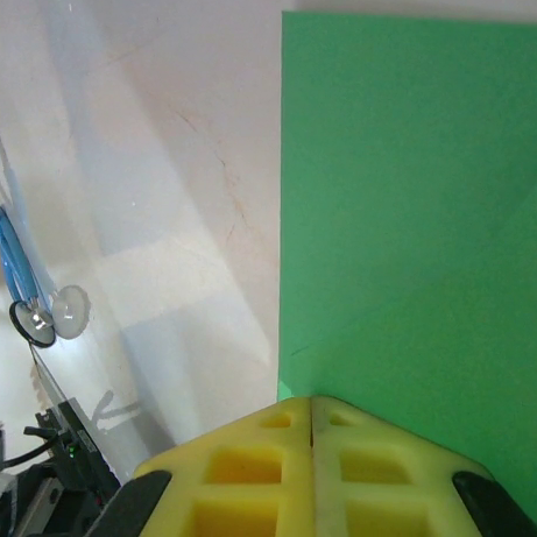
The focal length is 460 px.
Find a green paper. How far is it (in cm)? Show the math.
Location: (480, 217)
Endpoints: (480, 461), (483, 24)
Size in the image = √((483 - 480)² + (461 - 24)²) = 437 px
Real size ≈ 5.8 cm
Distance = focal length · real size / size in the image = 460 · 5.8 / 437 = 6.1 cm
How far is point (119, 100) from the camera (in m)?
0.135
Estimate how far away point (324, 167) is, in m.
0.074
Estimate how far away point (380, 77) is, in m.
0.061
